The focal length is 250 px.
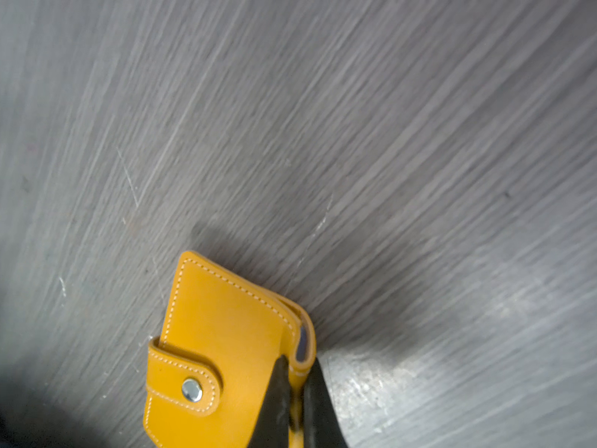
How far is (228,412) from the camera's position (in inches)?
4.04

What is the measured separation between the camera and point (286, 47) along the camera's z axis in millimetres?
86

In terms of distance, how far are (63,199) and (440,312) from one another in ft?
0.627

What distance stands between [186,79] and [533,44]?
11.2cm

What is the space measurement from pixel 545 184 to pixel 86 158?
0.187 m

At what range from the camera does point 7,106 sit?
143 millimetres

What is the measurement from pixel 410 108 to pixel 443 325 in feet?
0.220

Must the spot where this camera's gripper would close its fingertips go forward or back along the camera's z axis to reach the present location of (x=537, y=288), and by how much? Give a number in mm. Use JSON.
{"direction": "back", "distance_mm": 21}

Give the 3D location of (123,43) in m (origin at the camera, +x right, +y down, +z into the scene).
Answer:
(-0.075, -0.072, 0.108)

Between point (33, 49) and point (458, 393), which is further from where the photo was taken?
point (33, 49)

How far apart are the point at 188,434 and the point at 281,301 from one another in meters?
0.079

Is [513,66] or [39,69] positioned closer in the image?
[513,66]

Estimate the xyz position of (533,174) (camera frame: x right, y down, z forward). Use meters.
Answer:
(0.065, -0.013, 0.069)

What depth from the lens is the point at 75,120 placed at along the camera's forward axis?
0.413 feet

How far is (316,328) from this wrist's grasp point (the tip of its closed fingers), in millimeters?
15

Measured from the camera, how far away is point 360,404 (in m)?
0.100

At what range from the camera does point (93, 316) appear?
0.151m

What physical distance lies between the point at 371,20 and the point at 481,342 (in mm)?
101

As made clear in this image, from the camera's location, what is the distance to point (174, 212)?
0.115 meters

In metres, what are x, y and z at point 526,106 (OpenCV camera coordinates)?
(0.062, -0.030, 0.067)

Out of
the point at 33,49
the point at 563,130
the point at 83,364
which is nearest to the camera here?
the point at 563,130

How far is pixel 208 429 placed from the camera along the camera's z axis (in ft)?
0.358

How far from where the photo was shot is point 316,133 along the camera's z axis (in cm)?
8.8

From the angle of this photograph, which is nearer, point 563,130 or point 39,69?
point 563,130

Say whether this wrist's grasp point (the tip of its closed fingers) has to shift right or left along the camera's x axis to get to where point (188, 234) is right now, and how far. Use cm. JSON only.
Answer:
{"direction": "left", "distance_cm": 4.9}

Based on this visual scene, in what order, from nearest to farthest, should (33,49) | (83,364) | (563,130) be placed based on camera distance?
(563,130)
(33,49)
(83,364)

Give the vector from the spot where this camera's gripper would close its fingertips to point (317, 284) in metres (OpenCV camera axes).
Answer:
(0.008, -0.029, 0.003)
